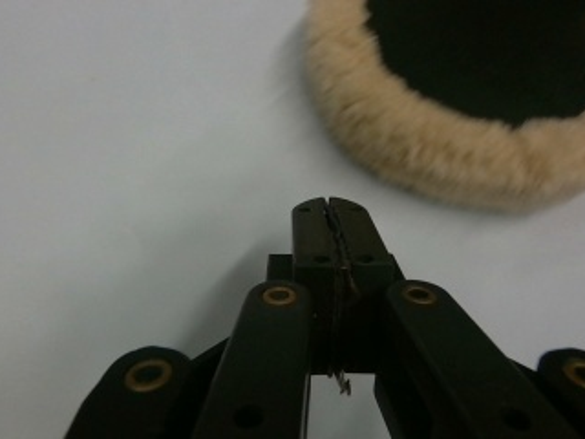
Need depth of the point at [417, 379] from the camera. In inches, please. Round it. 2 inches
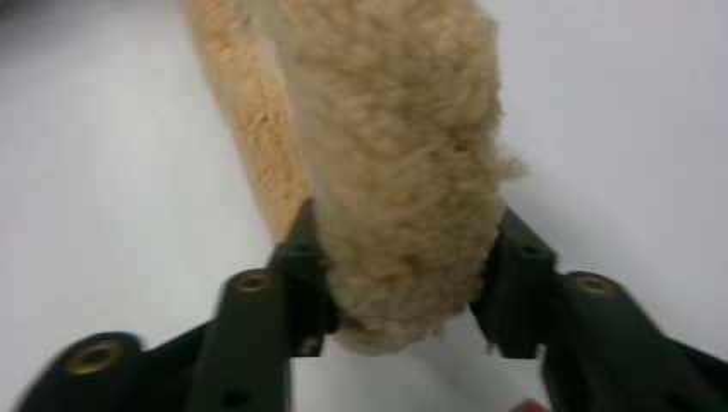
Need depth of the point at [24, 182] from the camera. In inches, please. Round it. 7 inches
